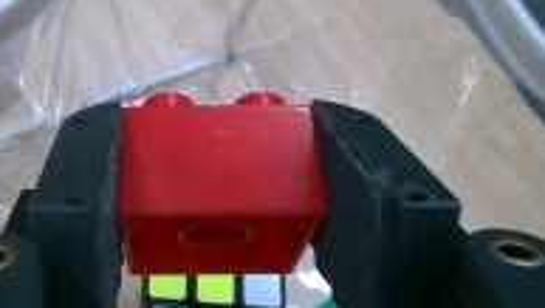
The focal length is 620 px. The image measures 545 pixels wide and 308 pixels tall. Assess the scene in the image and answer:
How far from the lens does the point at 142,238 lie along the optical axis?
9.4 centimetres

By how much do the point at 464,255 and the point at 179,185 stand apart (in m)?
0.040

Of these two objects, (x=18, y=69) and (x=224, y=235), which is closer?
(x=224, y=235)

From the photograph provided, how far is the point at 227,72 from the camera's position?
0.356m

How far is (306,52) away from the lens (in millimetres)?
380

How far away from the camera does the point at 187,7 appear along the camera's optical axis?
0.369 meters

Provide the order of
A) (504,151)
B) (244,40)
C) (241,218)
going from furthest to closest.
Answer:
(504,151), (244,40), (241,218)

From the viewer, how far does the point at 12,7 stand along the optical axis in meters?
0.107

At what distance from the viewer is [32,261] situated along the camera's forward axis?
6.3 cm

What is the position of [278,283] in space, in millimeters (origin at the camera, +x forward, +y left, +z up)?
(247, -1, -50)

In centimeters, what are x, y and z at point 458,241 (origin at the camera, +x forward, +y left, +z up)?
(7.6, -2.1, -1.0)

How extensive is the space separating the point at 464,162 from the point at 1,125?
261 mm

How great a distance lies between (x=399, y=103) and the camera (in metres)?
0.385

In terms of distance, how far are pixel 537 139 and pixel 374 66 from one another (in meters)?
0.108

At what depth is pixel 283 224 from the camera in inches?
3.73

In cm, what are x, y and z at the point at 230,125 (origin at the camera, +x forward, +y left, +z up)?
(9.8, 0.7, 0.5)

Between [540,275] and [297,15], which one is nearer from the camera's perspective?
[540,275]

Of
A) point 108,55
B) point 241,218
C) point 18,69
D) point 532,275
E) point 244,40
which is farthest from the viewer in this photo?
point 244,40

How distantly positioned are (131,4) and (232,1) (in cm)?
6.4

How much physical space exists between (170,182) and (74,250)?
0.025 metres

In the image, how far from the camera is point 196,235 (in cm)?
9.5

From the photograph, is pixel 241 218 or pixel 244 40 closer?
pixel 241 218
